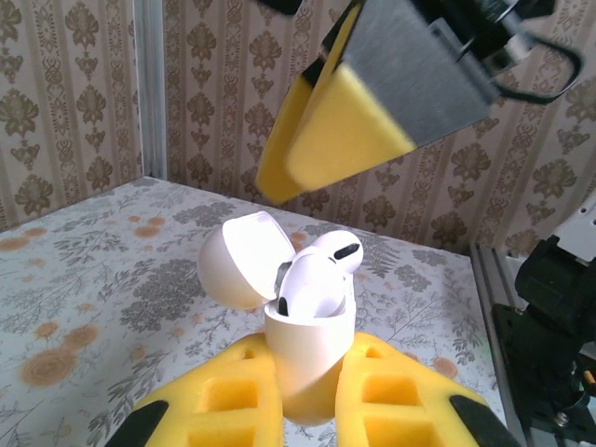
Please tell me the depth of the spot at pixel (x=161, y=296) as seen from the camera. Answer: 0.459 m.
Tell me how much more distant the spot at pixel (x=329, y=207) is than the spot at pixel (x=296, y=120). Answer: 0.610 m.
Depth check: which is nearer the camera, the spot at pixel (x=458, y=335) or the spot at pixel (x=29, y=426)? Answer: The spot at pixel (x=29, y=426).
Looking at this photo, is the spot at pixel (x=69, y=256) farther from the camera than the spot at pixel (x=441, y=229)? Answer: No.
Q: distance between the spot at pixel (x=441, y=229) and the spot at pixel (x=69, y=256)? Answer: 0.649 m.
Calculate the distance from the spot at pixel (x=458, y=335) to the spot at pixel (x=29, y=426). Answer: 0.457 m.
